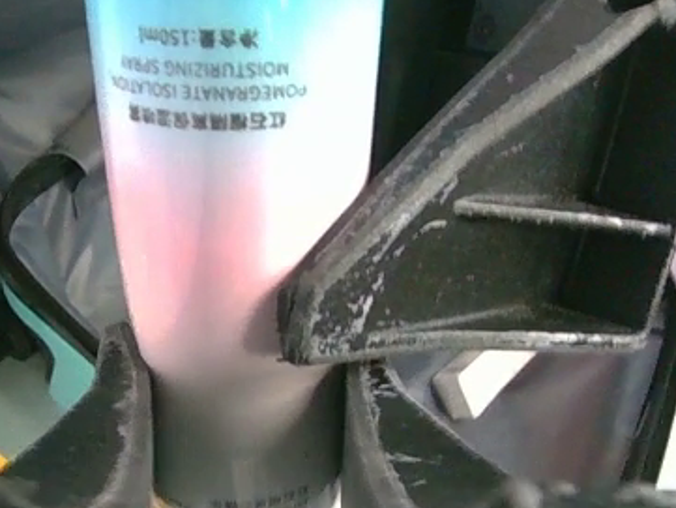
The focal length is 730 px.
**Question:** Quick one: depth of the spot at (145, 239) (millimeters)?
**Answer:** 108 millimeters.

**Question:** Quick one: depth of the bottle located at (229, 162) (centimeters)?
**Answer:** 10.0 centimeters.

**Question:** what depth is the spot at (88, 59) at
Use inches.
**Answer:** 19.6 inches.

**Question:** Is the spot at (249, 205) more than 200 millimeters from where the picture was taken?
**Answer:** No.

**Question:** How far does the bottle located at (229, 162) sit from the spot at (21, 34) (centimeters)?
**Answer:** 36.6 centimeters.

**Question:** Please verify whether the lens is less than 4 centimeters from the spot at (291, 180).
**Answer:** No.

